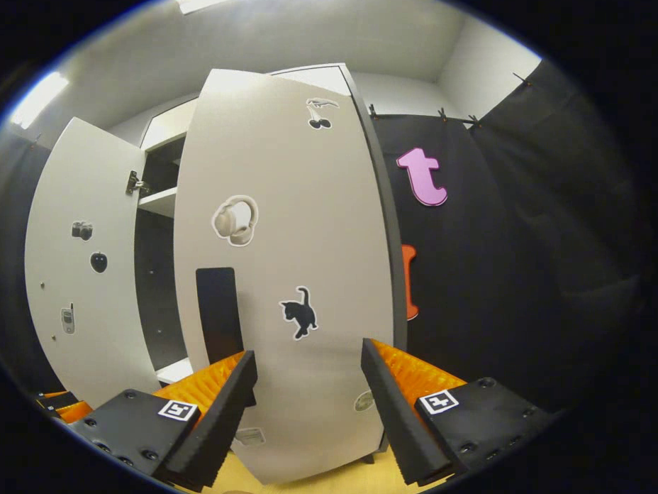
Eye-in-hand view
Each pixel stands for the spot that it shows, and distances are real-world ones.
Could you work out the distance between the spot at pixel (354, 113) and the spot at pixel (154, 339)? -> Approximately 69.1 cm
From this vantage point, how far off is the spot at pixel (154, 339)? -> Approximately 38.1 cm
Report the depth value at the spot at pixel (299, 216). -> Approximately 24.1 cm
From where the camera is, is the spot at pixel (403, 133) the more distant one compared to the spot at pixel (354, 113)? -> Yep
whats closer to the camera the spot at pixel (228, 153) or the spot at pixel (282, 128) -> The spot at pixel (228, 153)
